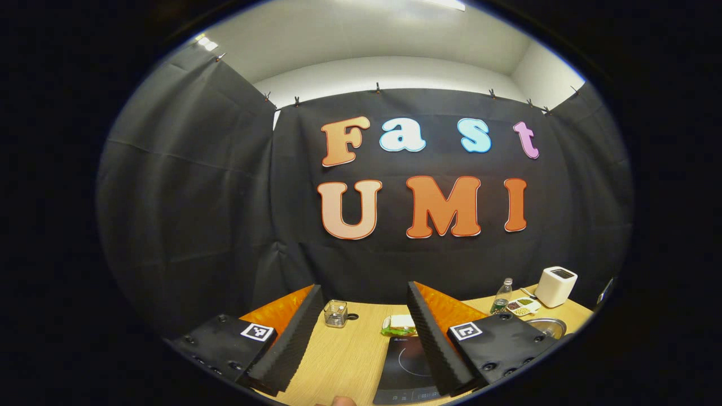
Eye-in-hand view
### Say the depth of the point at column 348, row 119. Give it in centimetres.
Roughly 85.0 centimetres from the viewpoint.

### Say the depth of the point at column 323, row 195. Give it in centimetres.
Roughly 83.3 centimetres from the viewpoint.

### Say the depth of the point at column 437, row 104. Give it in centimetres.
Roughly 75.4 centimetres from the viewpoint.

### Say the depth of the point at column 508, row 178. Give it in centimetres.
Roughly 65.5 centimetres from the viewpoint.

### Say the depth of the point at column 324, row 144. Give it in centimetres.
Roughly 86.3 centimetres from the viewpoint.

